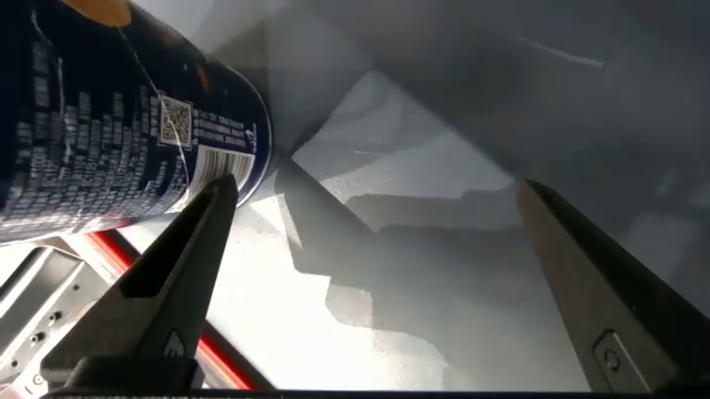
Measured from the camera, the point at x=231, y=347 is 7.3 inches away.
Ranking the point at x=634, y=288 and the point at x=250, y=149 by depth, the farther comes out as the point at x=250, y=149.
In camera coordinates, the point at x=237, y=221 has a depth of 7.3 inches.
